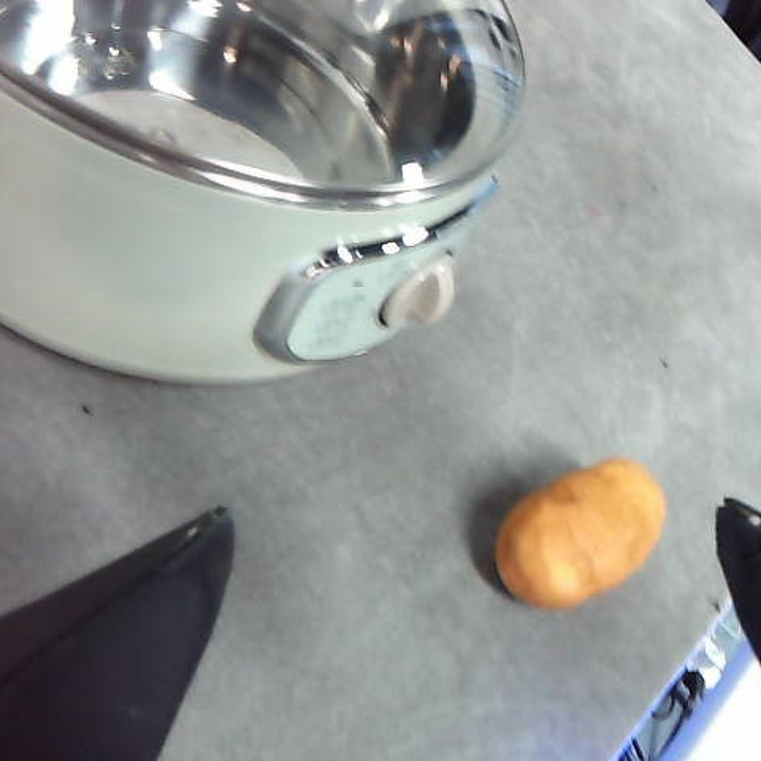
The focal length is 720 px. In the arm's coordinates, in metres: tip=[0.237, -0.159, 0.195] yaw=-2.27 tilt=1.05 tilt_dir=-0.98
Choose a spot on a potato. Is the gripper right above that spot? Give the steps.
Potato: pixel (582, 531)
Where the gripper would land: (256, 720)
Error right in the image ≈ 0.125 m
Error up in the image ≈ 0.081 m
Image right, in the arm's axes = (cos(yaw), sin(yaw)) = (cos(-2.27), sin(-2.27)) = (-0.644, -0.765)
Image up, in the arm's axes = (-sin(yaw), cos(yaw)) = (0.765, -0.644)
Move = error right · image right + error up · image up = 0.125 · (-0.644, -0.765) + 0.081 · (0.765, -0.644) = (-0.019, -0.148) m
New position = tip + move = (0.237, -0.159) + (-0.019, -0.148) = (0.218, -0.307) m
Distance to move = √((-0.019)² + (-0.148)²) = 0.149 m
Lined up (within 0.02 m)? 0.149 ≥ 0.02, so no
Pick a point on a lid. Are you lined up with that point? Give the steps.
Lid: pixel (340, 102)
Where the gripper would land: (256, 720)
Error right in the image ≈ -0.020 m, after correcting for the viewing angle (in raw pixels, the point is right of the landing spot)
Error up in the image ≈ 0.299 m
Image right, in the arm's axes = (cos(yaw), sin(yaw)) = (cos(-2.27), sin(-2.27)) = (-0.644, -0.765)
Image up, in the arm's axes = (-sin(yaw), cos(yaw)) = (0.765, -0.644)
Move = error right · image right + error up · image up = -0.020 · (-0.644, -0.765) + 0.299 · (0.765, -0.644) = (0.242, -0.177) m
New position = tip + move = (0.237, -0.159) + (0.242, -0.177) = (0.479, -0.336) m
Distance to move = √(0.242² + (-0.177)²) = 0.300 m
Lined up (within 0.02 m)? 0.300 ≥ 0.02, so no
